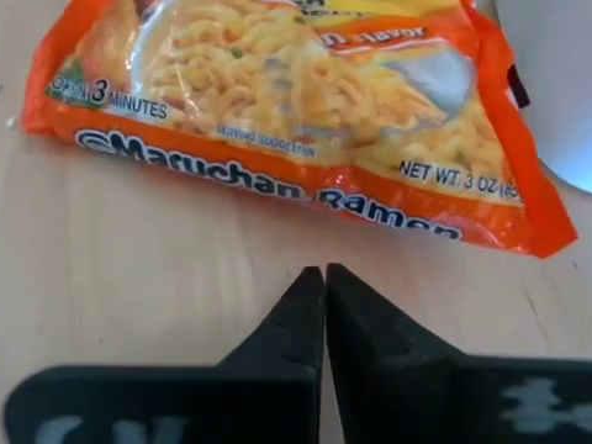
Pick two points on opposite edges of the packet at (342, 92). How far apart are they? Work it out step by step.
Actual size: about 13.1 cm
Edges: (52, 27), (530, 135)
Size in pixels = sqrt((530 - 52)^2 + (135 - 27)^2) = 490 px
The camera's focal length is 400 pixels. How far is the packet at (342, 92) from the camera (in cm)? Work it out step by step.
Distance from the camera = focal length * actual size / size in pixels = 400 * 13.1 / 490 = 10.7 cm
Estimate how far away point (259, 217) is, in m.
0.118
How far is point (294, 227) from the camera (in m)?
0.119
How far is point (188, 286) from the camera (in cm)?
10.5
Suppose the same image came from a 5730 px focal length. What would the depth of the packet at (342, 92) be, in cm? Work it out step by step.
Distance from the camera = focal length * actual size / size in pixels = 5730 * 13.1 / 490 = 153.2 cm
